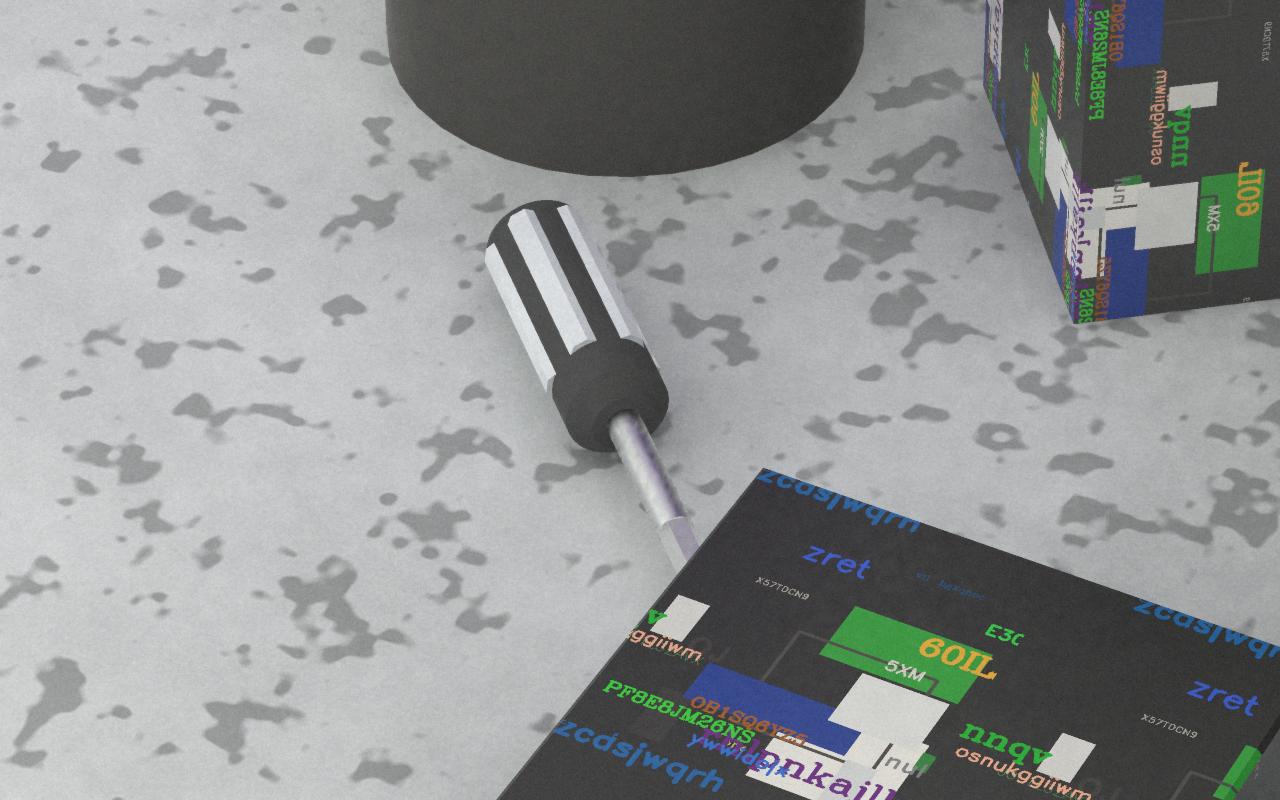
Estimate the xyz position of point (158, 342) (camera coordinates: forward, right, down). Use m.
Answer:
(0.779, -0.071, -0.009)

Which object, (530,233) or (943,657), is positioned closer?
(943,657)

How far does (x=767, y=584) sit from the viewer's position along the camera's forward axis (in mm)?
694

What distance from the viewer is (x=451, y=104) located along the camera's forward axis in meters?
0.81

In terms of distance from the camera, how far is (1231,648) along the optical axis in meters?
0.68

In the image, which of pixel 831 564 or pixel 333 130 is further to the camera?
pixel 333 130

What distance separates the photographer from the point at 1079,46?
0.75m

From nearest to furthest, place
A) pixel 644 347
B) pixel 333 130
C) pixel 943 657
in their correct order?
pixel 943 657 → pixel 644 347 → pixel 333 130

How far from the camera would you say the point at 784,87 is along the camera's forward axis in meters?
0.81

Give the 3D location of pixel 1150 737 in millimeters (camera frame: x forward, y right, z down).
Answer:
(671, 65, 43)

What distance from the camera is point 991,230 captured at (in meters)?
0.80

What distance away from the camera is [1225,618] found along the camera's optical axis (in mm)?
730

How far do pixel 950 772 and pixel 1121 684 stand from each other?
0.03 metres

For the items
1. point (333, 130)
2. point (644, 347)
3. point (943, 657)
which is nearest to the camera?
point (943, 657)

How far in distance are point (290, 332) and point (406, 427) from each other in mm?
28

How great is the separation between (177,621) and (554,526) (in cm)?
5.6

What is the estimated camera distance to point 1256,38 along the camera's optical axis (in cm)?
75.0

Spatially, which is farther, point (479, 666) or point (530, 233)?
point (530, 233)

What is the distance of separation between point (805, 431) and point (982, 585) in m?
0.07

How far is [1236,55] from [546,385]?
10.9cm

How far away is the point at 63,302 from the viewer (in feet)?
2.58

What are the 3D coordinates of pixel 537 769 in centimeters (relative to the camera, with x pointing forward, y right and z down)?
(66.8, -1.3, 4.7)

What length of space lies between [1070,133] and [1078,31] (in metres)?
0.02
